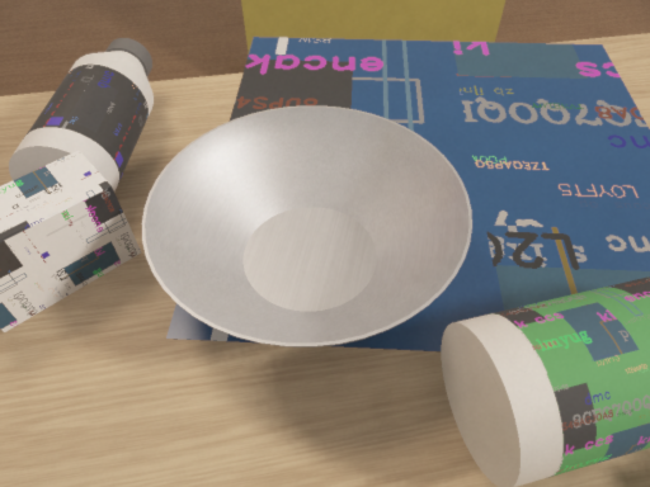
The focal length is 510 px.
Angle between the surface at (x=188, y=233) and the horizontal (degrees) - 44°
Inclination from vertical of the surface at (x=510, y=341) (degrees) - 76°
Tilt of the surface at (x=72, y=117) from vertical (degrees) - 75°
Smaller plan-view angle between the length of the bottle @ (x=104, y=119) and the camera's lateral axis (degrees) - 87°
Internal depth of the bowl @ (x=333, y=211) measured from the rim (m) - 0.039 m
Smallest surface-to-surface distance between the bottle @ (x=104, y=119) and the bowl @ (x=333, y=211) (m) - 0.041 m
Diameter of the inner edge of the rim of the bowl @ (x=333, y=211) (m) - 0.146 m
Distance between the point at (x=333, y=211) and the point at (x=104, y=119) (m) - 0.135 m
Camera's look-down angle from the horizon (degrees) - 50°
